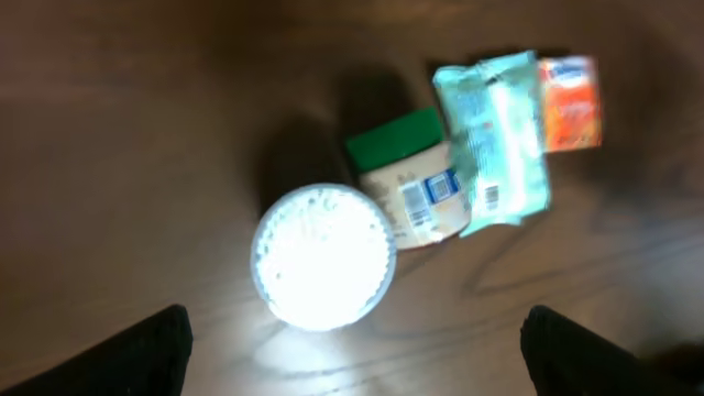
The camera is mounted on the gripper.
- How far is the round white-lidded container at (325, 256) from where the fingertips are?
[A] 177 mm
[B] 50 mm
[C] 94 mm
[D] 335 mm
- C
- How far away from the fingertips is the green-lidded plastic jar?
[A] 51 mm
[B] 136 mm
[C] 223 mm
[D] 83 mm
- B
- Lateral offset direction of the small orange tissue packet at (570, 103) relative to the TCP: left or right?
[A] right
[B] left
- A
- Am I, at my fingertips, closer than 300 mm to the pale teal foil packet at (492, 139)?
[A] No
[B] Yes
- B
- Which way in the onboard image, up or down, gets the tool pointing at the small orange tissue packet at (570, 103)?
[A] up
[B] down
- A
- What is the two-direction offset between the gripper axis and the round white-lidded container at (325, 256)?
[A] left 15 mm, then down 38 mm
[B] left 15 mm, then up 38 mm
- A
